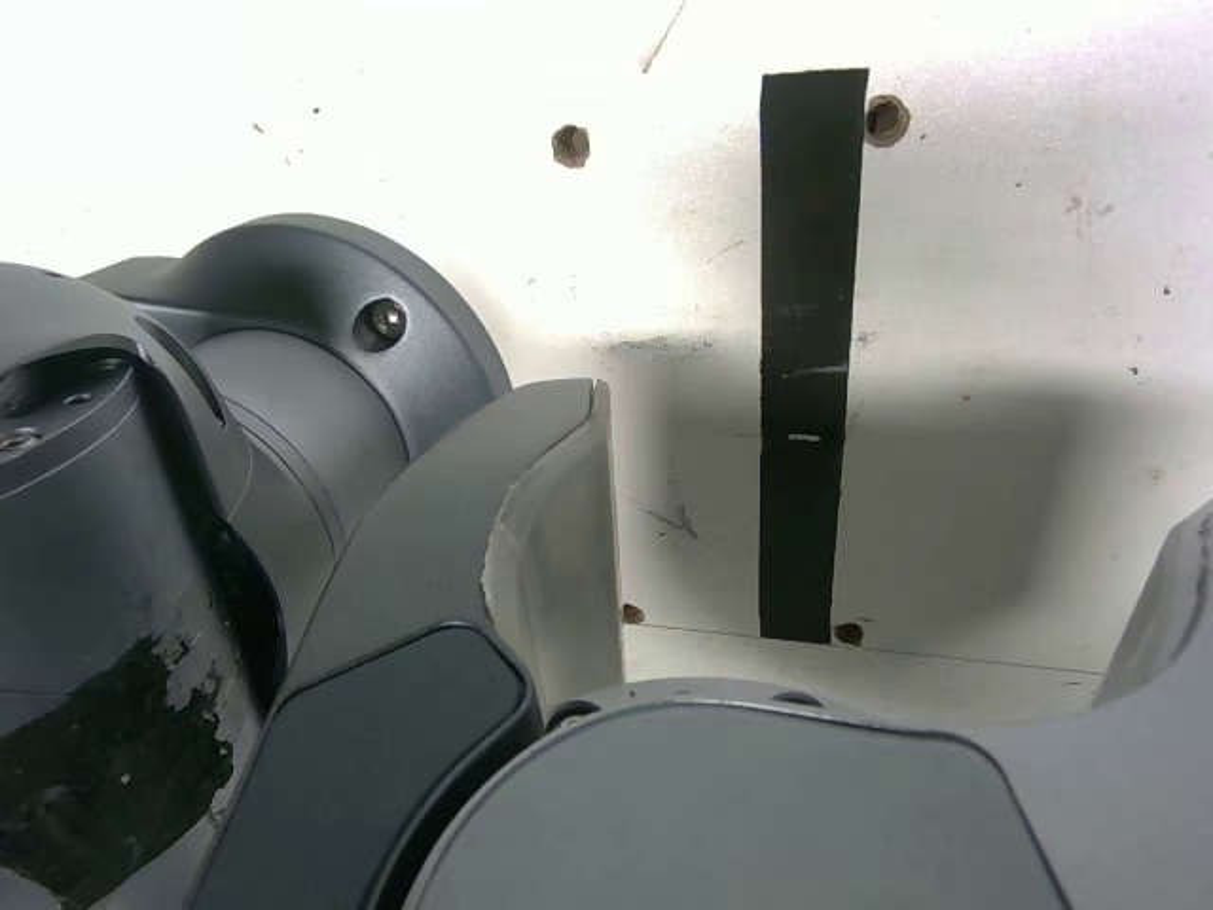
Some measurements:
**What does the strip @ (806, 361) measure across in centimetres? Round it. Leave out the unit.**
2

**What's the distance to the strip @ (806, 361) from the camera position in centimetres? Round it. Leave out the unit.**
17

